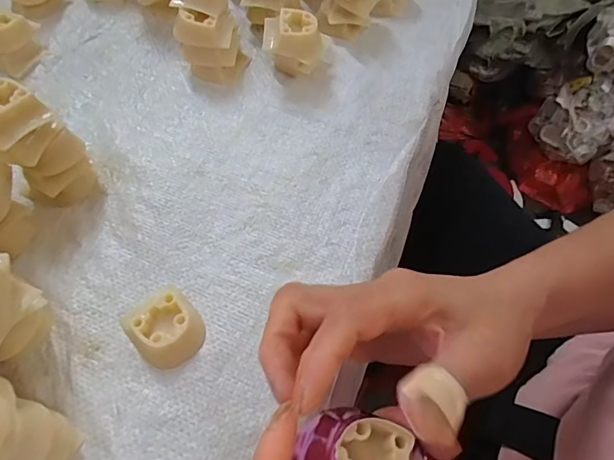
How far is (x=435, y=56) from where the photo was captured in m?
0.397

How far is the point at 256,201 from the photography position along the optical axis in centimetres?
32.2

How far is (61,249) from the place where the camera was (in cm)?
29.8

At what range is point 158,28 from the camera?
418mm

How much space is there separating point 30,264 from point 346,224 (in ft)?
0.677

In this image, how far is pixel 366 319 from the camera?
179 millimetres

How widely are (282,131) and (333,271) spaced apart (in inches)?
4.90

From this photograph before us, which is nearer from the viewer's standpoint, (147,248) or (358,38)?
(147,248)

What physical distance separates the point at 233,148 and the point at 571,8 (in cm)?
109.0

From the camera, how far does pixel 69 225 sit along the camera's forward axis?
1.010ft

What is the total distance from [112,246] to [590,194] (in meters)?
1.173

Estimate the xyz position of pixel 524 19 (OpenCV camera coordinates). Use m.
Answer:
(0.496, -0.482, 1.031)

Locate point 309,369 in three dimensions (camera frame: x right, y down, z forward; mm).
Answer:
(1, 52, 172)

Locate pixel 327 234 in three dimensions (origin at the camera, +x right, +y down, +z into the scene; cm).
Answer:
(1.4, 0.3, 30.9)

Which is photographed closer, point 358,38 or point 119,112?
point 119,112

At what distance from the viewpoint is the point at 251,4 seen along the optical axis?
384mm

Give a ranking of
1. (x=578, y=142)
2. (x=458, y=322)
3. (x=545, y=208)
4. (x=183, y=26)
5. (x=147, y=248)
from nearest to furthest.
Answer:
(x=458, y=322) → (x=147, y=248) → (x=183, y=26) → (x=578, y=142) → (x=545, y=208)

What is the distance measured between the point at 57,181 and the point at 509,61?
1.164 m

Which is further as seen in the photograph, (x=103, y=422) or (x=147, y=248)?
(x=147, y=248)

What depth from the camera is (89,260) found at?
0.970 feet

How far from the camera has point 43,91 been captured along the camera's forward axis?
370 mm

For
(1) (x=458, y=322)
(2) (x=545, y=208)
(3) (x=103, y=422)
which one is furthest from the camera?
(2) (x=545, y=208)

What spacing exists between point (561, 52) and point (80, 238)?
1226 millimetres
